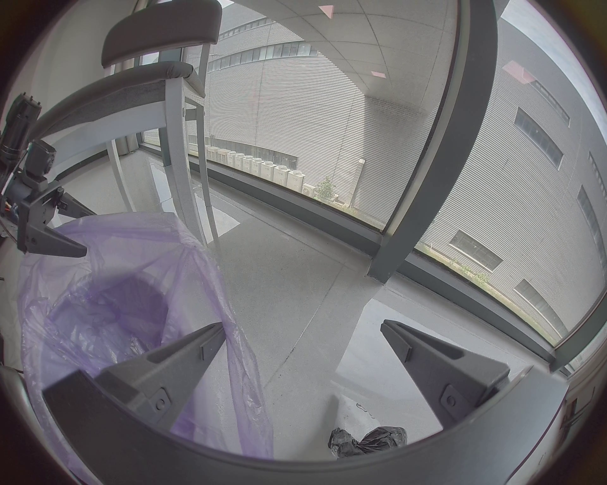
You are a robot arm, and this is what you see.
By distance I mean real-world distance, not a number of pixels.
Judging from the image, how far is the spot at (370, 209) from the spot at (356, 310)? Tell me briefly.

Around 33 cm.

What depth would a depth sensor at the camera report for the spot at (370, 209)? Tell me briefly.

Maybe 52 cm.

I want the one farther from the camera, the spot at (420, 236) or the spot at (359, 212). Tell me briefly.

The spot at (359, 212).

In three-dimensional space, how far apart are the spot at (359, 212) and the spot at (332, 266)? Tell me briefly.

22 cm or so.

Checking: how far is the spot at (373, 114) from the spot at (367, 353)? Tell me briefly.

Just about 61 cm.

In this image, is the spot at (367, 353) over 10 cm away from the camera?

yes

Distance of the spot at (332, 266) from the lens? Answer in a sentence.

It's about 48 cm away.

